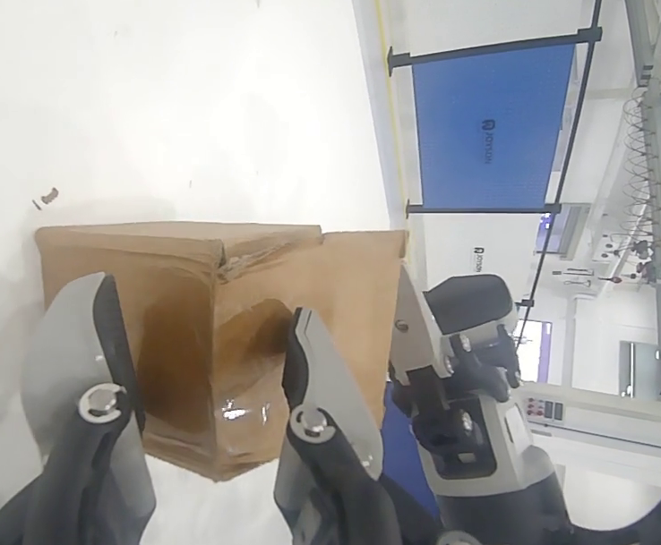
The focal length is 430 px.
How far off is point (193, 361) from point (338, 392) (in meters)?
0.038

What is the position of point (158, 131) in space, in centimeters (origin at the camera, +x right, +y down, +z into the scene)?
(-8.1, -6.9, 20.2)

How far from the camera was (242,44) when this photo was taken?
0.271m

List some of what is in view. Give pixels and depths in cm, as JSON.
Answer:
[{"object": "carton", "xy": [272, 270], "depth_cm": 12.2}]

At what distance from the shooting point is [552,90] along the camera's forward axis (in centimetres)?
308.8

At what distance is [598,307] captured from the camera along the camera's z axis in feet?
21.209

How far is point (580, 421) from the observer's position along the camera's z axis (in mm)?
5591

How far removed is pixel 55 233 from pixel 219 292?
0.243ft

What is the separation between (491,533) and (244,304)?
0.169 meters

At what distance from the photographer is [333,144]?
0.448 meters

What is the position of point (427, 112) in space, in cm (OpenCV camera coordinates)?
(66.4, -112.7, 342.3)

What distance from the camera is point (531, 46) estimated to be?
114.78 inches

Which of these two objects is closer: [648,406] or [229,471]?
[229,471]

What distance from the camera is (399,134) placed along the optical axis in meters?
3.631

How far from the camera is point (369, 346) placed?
6.74 inches

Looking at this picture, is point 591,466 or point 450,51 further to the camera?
point 591,466

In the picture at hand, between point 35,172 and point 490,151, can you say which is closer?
point 35,172

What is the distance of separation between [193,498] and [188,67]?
0.825ft
